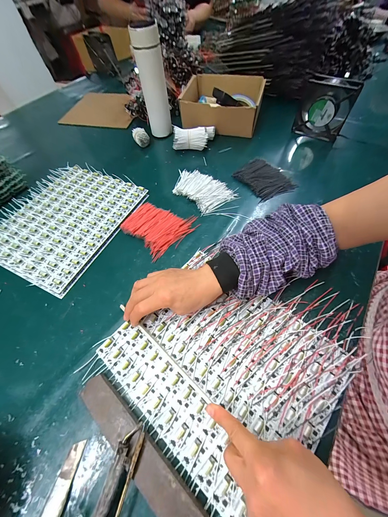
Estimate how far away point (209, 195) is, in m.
0.481
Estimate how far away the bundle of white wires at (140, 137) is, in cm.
59.7
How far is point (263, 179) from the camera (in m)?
0.477
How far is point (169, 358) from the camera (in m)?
0.299
